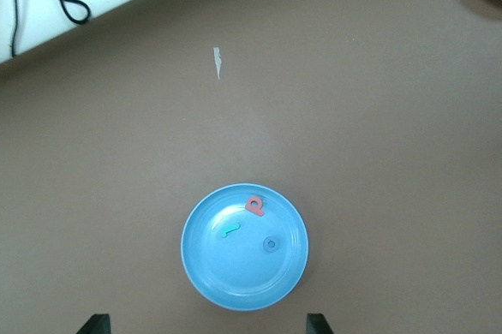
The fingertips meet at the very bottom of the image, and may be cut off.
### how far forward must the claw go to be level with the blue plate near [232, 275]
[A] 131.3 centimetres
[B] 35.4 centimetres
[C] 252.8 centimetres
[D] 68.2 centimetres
[B] 35.4 centimetres

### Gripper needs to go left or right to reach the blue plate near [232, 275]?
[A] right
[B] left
[A] right

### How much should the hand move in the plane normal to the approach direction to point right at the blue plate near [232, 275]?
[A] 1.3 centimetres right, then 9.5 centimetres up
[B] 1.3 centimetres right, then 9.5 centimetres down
[B] 1.3 centimetres right, then 9.5 centimetres down

